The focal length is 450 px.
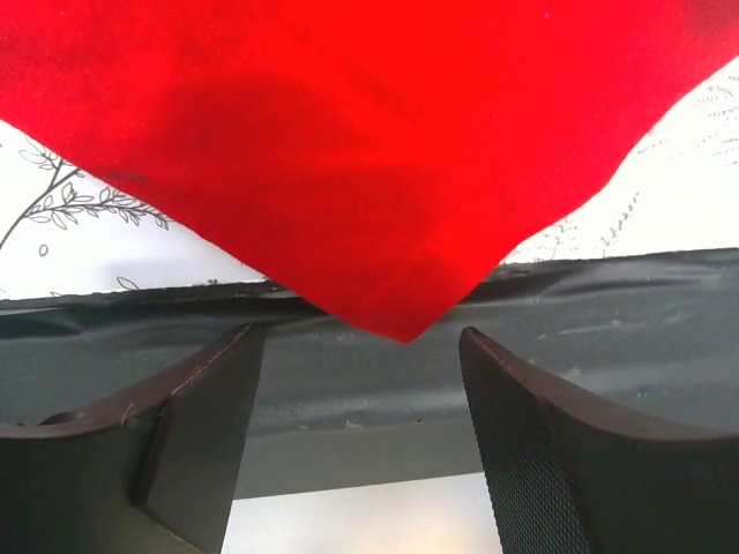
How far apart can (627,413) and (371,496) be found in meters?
0.186

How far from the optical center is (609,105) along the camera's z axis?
4.25 inches

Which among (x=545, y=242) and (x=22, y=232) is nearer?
(x=22, y=232)

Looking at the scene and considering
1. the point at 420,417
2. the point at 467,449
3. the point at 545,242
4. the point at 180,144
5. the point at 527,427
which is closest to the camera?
the point at 527,427

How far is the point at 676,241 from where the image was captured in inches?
5.56

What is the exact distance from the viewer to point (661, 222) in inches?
5.33

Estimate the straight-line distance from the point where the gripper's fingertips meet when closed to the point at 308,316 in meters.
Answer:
0.017

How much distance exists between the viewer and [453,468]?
225mm

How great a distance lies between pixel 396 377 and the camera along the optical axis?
0.172 m

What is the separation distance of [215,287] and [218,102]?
55mm

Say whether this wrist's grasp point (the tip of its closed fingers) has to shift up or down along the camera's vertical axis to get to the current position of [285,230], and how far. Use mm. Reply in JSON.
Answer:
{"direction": "up", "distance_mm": 32}

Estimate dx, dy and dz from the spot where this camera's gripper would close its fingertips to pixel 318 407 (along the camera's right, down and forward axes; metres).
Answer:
(-0.015, 0.032, 0.029)

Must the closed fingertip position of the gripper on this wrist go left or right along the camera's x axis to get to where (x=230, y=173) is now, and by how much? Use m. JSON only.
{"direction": "left", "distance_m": 0.030}

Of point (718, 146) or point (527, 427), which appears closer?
point (527, 427)

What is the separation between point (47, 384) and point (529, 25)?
7.01 inches

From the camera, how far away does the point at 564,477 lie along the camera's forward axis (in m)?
0.067

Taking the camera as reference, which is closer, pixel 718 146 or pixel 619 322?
pixel 718 146

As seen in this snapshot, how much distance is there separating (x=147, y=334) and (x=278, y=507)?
13.9cm

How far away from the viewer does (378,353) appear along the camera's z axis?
0.529 feet

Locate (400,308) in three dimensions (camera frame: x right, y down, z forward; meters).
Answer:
(0.013, 0.009, 0.145)

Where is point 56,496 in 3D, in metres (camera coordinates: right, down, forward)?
(-0.036, 0.026, 0.053)

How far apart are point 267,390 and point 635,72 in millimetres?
148

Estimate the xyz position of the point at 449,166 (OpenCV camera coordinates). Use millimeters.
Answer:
(22, -29, 114)

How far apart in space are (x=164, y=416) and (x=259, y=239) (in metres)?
0.058

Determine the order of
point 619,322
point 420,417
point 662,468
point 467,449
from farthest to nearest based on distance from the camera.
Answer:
point 467,449 > point 420,417 > point 619,322 > point 662,468

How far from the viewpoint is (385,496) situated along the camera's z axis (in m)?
0.239

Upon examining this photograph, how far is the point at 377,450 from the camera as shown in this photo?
0.677 feet
